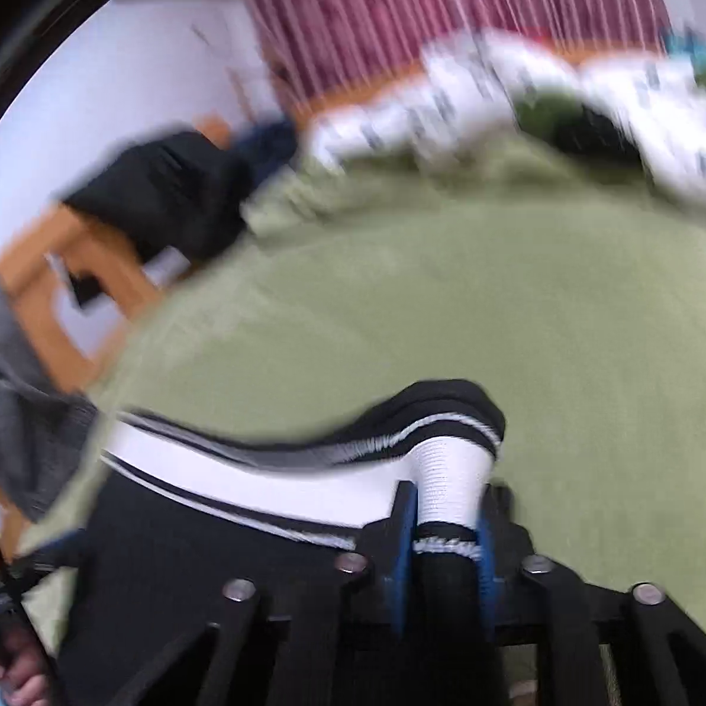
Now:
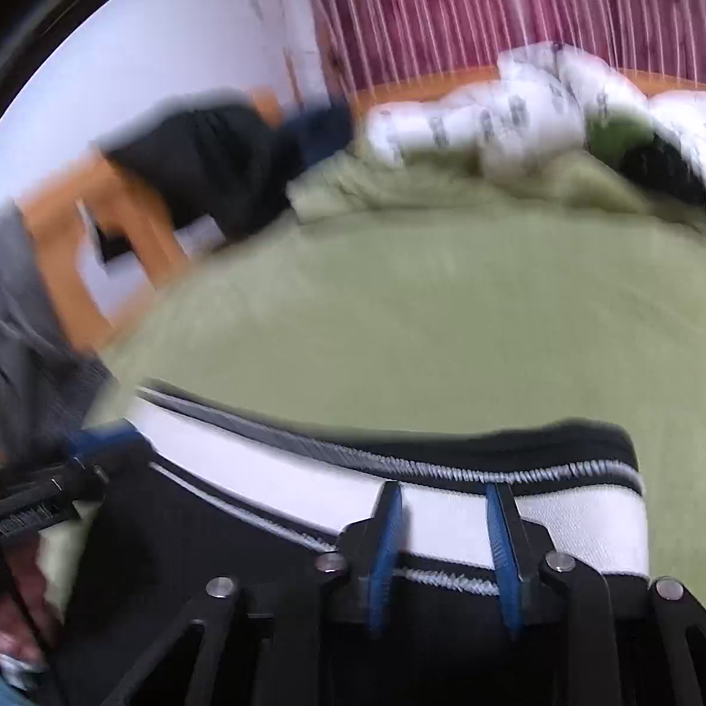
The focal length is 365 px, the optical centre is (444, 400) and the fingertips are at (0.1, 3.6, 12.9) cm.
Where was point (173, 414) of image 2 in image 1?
[155, 435]
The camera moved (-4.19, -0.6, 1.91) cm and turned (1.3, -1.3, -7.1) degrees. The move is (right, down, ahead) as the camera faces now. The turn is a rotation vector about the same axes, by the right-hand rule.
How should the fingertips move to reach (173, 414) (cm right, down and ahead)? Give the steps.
In image 1: (155, 435)
Lens distortion: too large to triangulate
Depth: about 19.8 cm
Right of the camera: about -18.5 cm
Down from the camera: about 0.9 cm
From the fingertips = (right, down, depth) - fingertips = (-18.5, 0.9, 19.8) - (0.1, 3.6, 12.9) = (-18.6, -2.7, 6.9) cm
Would the fingertips close on that exact spot? no
